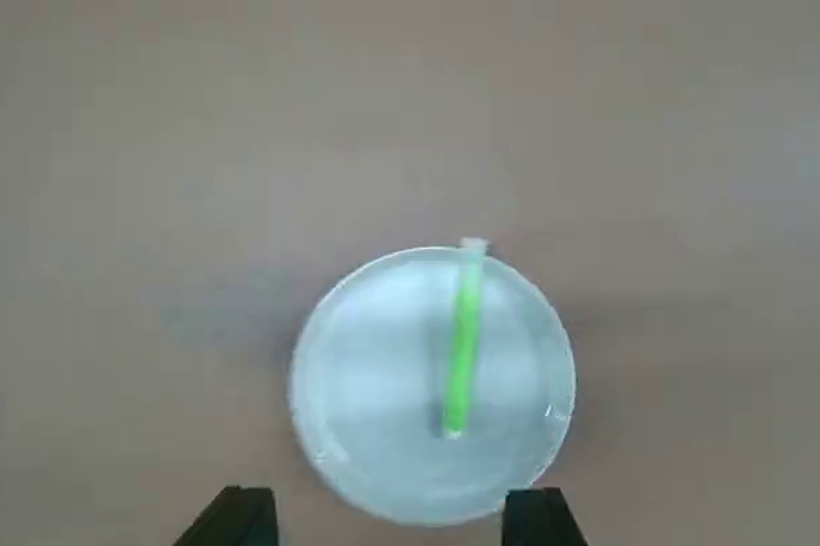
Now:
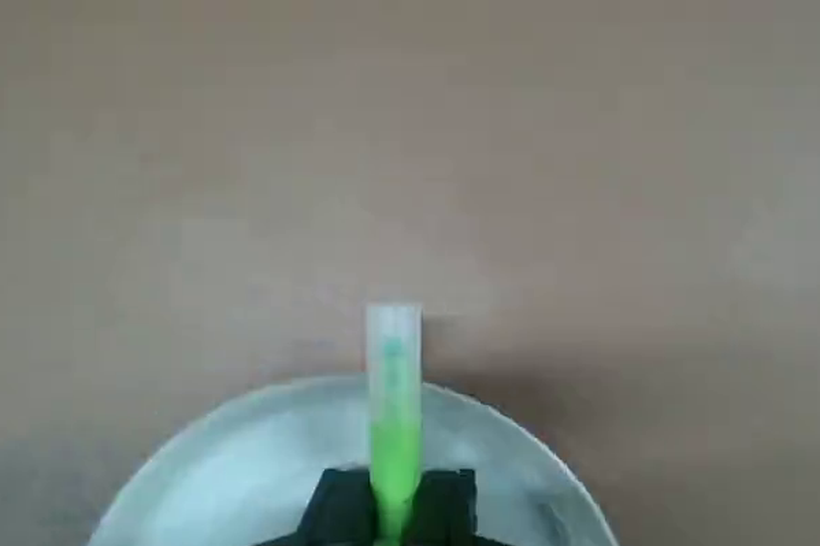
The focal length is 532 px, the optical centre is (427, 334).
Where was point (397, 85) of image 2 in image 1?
[465, 83]
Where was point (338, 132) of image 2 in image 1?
[430, 110]
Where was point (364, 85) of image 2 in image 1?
[446, 82]
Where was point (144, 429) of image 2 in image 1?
[319, 274]
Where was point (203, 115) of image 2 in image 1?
[353, 96]
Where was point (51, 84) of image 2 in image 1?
[266, 72]
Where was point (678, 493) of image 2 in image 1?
[603, 323]
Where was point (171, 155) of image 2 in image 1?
[335, 119]
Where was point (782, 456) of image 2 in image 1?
[661, 307]
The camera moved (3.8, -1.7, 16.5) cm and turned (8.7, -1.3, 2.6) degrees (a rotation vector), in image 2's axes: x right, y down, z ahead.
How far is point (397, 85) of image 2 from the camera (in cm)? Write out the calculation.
Same point in image 1: (465, 83)
Lens distortion: small
With the camera's turn undone = (465, 83) rotated by (-8.7, 1.3, -2.6) degrees = (466, 174)
Disparity in y = 174 − 85 = 89 px
Pixels from centre = 174 − 334 = -160 px
Depth = (focal length × move down − pixels from centre × move ahead) / disparity = (532 × (-1.7) − (-160) × 16.5) / 89 = (-904.4 − (-2640)) / 89 = 1735.6 / 89 = 19.5 cm
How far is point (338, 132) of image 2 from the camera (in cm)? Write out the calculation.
Same point in image 1: (430, 110)
Lens distortion: small
With the camera's turn undone = (430, 110) rotated by (-8.7, 1.3, -2.6) degrees = (434, 200)
Disparity in x = 434 − 338 = 96 px
Pixels from centre = 434 − 427 = 7 px
Depth = (focal length × move right − pixels from centre × move ahead) / disparity = (532 × 3.8 − 7 × 16.5) / 96 = (2021.6 − 115.5) / 96 = 1906.1 / 96 = 19.9 cm
